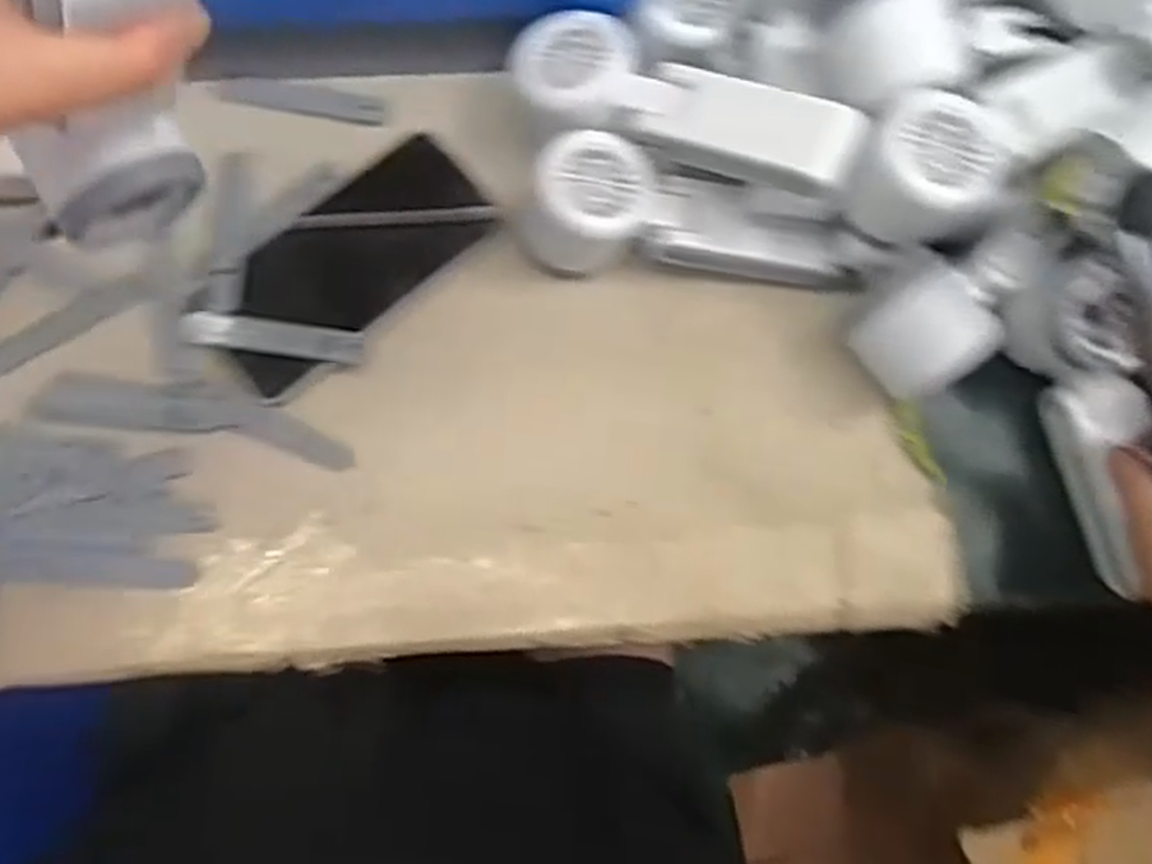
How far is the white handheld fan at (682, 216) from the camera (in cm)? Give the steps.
Opposite edges: (519, 225), (834, 238)
True size across the view ≈ 16.0 cm
Size in the image = √((834 − 519)² + (238 − 225)²) = 315 px
Focal length ≈ 970 px
Distance = focal length × true size ÷ size in the image = 970 × 16.0 ÷ 315 = 49.3 cm
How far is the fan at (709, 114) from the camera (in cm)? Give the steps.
Opposite edges: (511, 47), (855, 161)
True size across the view ≈ 17.5 cm
Size in the image = √((855 − 511)² + (161 − 47)²) = 362 px
Distance = focal length × true size ÷ size in the image = 970 × 17.5 ÷ 362 = 46.9 cm
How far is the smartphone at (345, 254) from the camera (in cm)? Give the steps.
Opposite edges: (228, 356), (463, 170)
True size across the view ≈ 15.4 cm
Size in the image = √((463 − 228)² + (356 − 170)²) = 300 px
Distance = focal length × true size ÷ size in the image = 970 × 15.4 ÷ 300 = 49.8 cm
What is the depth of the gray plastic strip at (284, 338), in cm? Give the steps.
Opposite edges: (179, 325), (364, 351)
True size across the view ≈ 9.4 cm
Size in the image = √((364 − 179)² + (351 − 325)²) = 187 px
Distance = focal length × true size ÷ size in the image = 970 × 9.4 ÷ 187 = 48.8 cm
